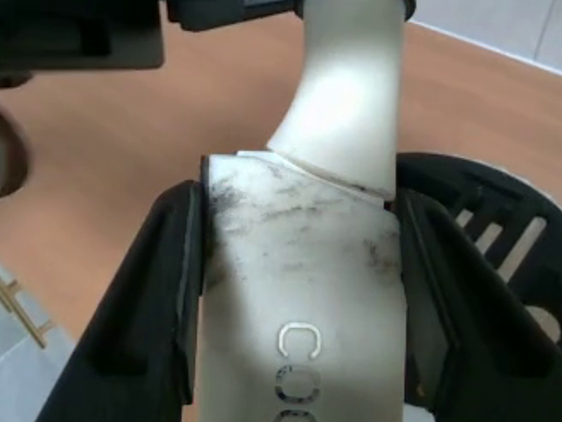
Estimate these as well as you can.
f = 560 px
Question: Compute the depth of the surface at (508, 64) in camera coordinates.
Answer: about 27.3 inches

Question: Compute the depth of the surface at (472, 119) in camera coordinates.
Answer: about 25.2 inches

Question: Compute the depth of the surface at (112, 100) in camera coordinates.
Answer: about 28.2 inches

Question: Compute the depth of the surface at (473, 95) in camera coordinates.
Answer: about 26.4 inches

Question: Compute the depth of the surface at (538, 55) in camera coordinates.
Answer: about 26.1 inches

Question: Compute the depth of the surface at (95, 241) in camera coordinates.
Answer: about 21.5 inches

